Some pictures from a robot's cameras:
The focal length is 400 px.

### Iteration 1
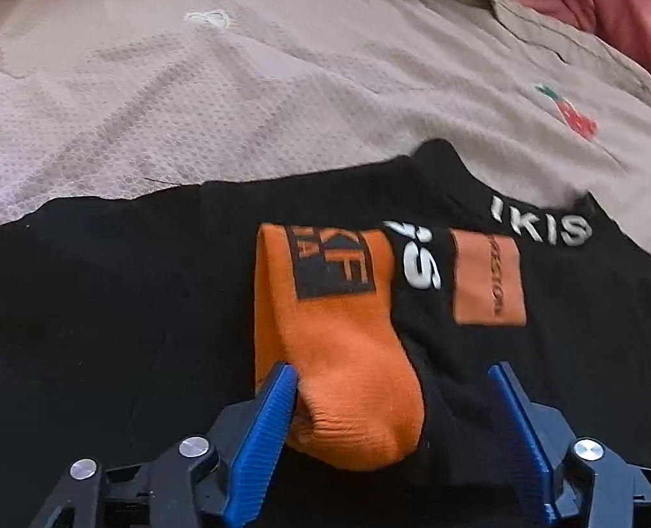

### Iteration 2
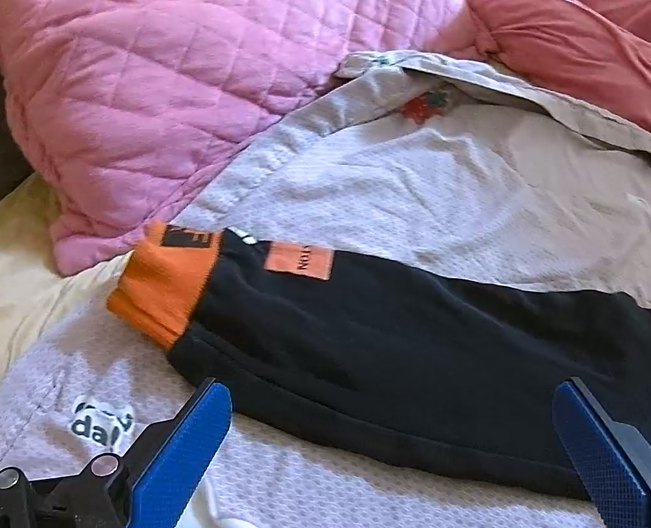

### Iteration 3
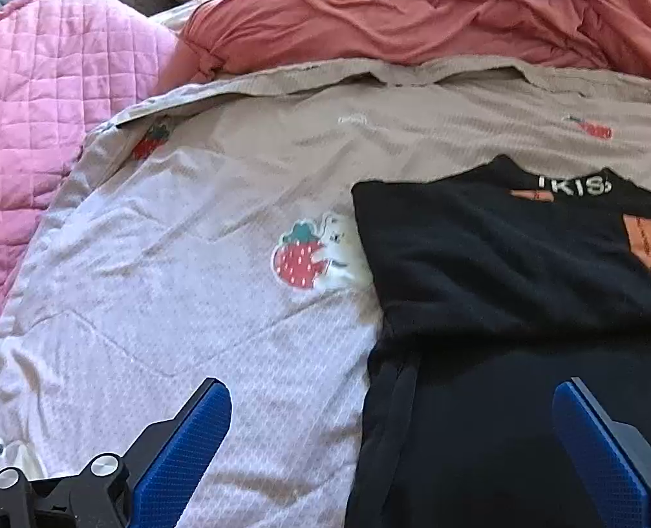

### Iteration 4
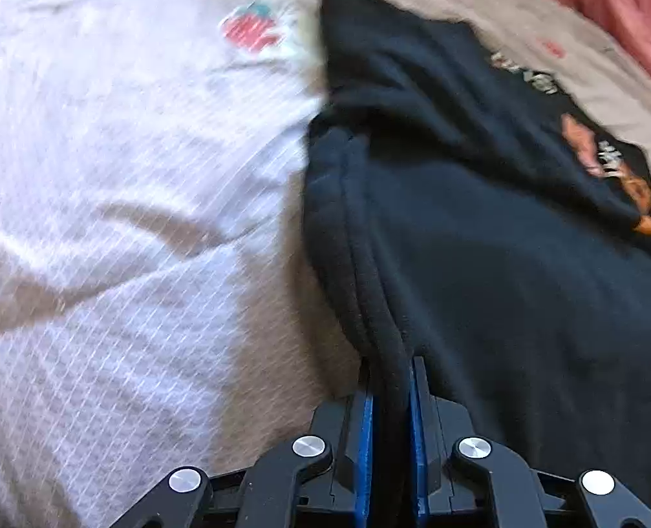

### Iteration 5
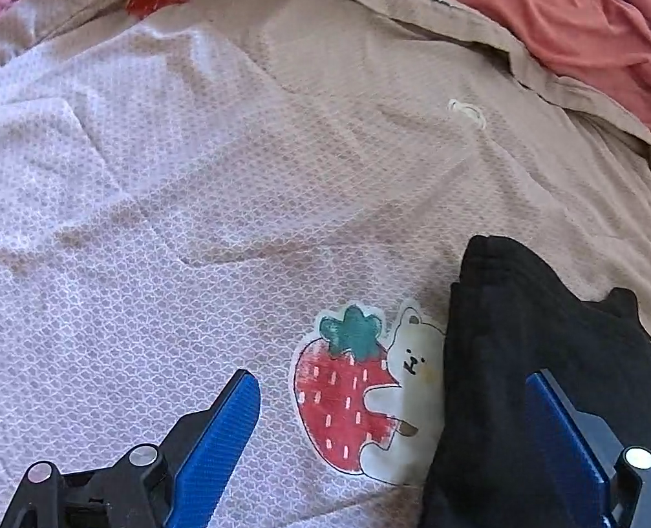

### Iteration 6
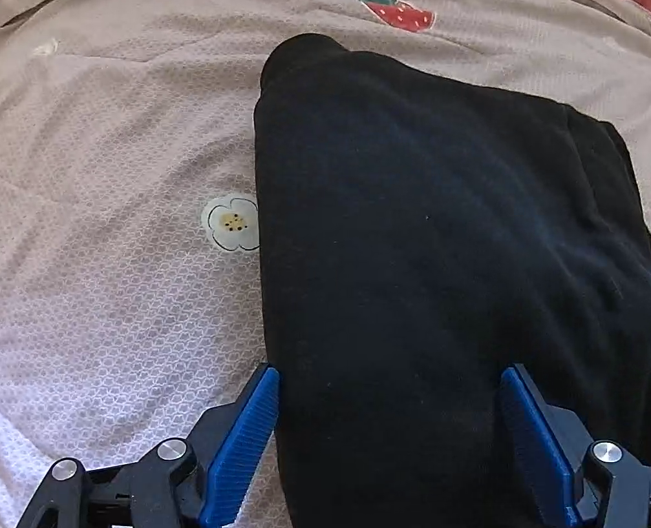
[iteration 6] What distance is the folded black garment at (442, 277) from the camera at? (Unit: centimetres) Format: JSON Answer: {"result_cm": 12.2}
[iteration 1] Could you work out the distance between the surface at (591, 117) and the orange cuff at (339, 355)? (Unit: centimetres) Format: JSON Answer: {"result_cm": 35.3}
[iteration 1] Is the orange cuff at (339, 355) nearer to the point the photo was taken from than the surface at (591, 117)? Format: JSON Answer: {"result": true}
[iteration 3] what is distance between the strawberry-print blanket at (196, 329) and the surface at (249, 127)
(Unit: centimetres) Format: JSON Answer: {"result_cm": 28.0}
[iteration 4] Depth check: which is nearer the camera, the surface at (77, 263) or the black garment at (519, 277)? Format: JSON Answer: {"result": "surface at (77, 263)"}
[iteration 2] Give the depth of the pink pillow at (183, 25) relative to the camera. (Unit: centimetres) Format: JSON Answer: {"result_cm": 27.5}
